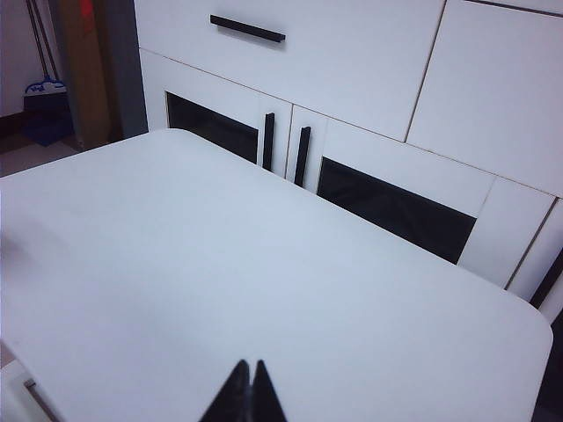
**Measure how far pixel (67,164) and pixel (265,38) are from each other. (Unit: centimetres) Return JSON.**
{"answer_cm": 38.0}

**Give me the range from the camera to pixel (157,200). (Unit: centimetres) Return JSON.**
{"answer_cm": 60.2}

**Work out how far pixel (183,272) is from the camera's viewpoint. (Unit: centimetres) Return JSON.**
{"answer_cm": 48.6}

